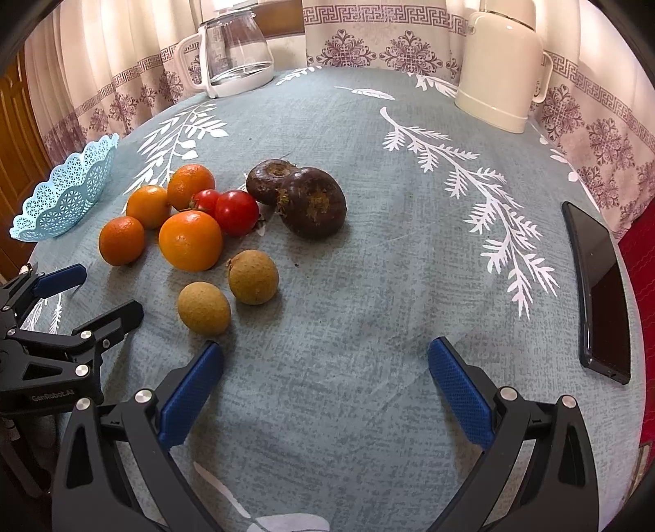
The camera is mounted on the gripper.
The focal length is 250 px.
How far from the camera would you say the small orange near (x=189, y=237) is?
approx. 12.5 centimeters

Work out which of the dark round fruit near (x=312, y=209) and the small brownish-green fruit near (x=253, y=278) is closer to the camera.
the small brownish-green fruit

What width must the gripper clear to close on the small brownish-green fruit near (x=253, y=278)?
approx. 2.5 centimeters

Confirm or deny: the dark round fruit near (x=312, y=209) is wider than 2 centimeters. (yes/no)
yes

